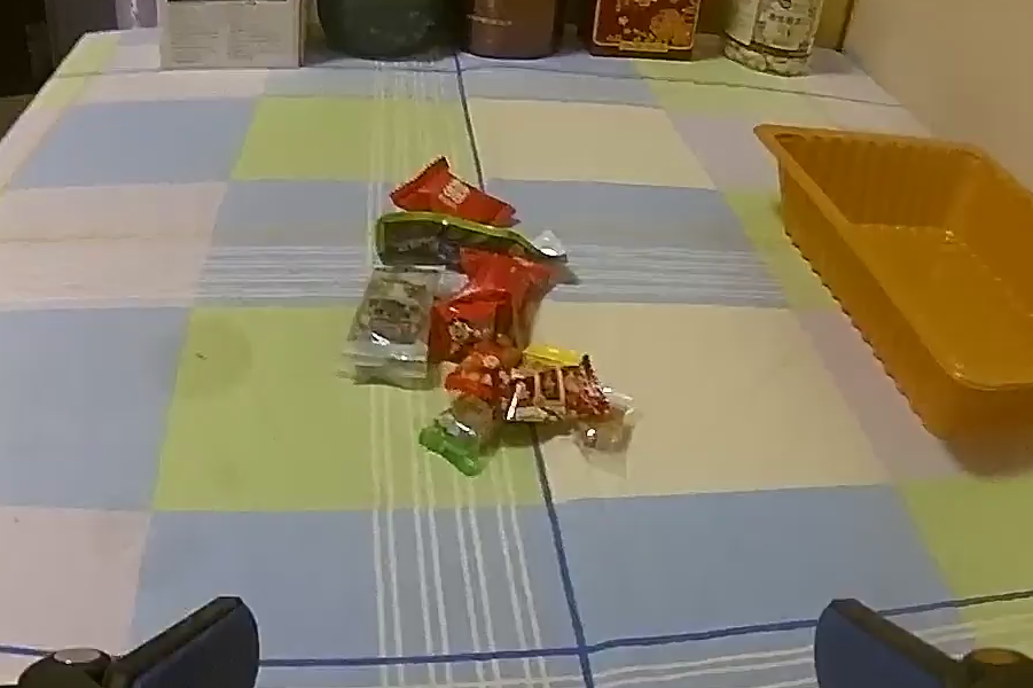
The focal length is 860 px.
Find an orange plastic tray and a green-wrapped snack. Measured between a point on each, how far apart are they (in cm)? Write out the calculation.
Orange plastic tray: at (996, 321), depth ≈ 52.8 cm
Green-wrapped snack: at (411, 239), depth ≈ 49.1 cm
Difference in the image plane ≈ 39.1 cm
Depth difference = 52.8 - 49.1 = 3.7 cm
Straight-line distance = √(difference in the image plane² + depth difference²) = √(39.1² + 3.7²) = 39.3 cm
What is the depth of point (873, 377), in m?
0.47
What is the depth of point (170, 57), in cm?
68.7
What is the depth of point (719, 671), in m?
0.32
